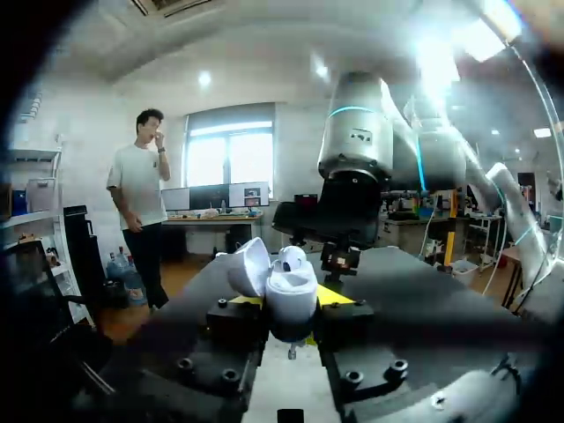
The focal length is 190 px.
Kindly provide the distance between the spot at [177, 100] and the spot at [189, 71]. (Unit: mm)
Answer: 707 mm
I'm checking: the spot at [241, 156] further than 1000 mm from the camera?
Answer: yes
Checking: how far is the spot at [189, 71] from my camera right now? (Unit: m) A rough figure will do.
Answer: 1.56 m
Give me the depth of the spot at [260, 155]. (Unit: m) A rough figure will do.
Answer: 2.86 m
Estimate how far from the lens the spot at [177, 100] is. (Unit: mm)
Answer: 2077 mm
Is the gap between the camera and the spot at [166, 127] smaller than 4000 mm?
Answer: yes
